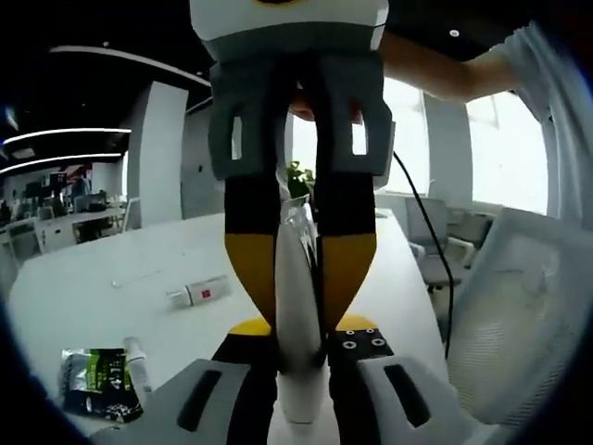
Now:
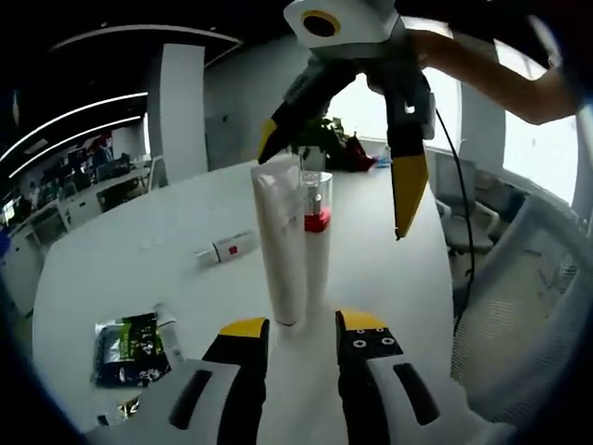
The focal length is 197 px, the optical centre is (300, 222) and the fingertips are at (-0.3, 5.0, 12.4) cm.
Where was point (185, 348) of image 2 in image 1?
[155, 385]
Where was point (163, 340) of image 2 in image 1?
[132, 376]
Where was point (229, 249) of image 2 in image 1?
[202, 293]
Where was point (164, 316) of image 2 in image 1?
[134, 351]
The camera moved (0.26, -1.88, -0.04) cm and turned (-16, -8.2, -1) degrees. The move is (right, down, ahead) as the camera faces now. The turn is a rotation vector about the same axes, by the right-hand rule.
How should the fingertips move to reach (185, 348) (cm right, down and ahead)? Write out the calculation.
Match in image 1: (155, 385)
Lens distortion: too large to triangulate
Depth ≈ 16.7 cm
Right of the camera ≈ -13.7 cm
Down from the camera ≈ 15.0 cm
Offset = (right, down, depth) - fingertips = (-13.7, 15.0, 16.7) - (-0.3, 5.0, 12.4) = (-13.4, 10.0, 4.3) cm
Between the fingers? no
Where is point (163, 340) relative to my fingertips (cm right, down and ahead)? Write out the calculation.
Match in image 1: (132, 376)
Lens distortion: too large to triangulate
Depth ≈ 14.6 cm
Right of the camera ≈ -15.0 cm
Down from the camera ≈ 12.9 cm
Offset = (right, down, depth) - fingertips = (-15.0, 12.9, 14.6) - (-0.3, 5.0, 12.4) = (-14.7, 7.9, 2.2) cm
Between the fingers? no
